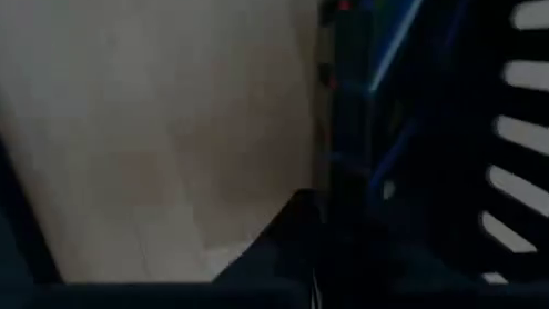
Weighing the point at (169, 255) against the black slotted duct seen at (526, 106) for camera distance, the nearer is the black slotted duct seen at (526, 106).
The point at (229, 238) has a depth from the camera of 12 cm.
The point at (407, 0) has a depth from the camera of 9 cm.
